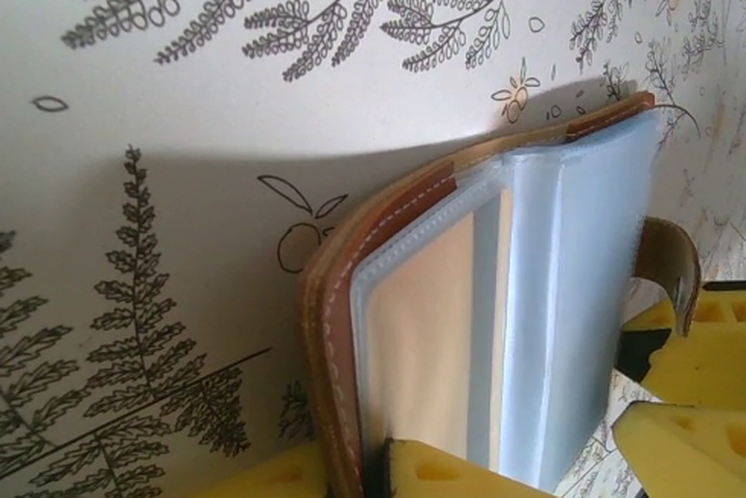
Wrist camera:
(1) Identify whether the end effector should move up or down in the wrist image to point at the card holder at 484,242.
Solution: up
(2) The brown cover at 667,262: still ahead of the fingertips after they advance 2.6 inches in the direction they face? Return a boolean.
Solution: true
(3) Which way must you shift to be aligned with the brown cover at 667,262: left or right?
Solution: right
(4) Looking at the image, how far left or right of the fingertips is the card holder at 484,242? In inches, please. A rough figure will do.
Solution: right by 1 inch
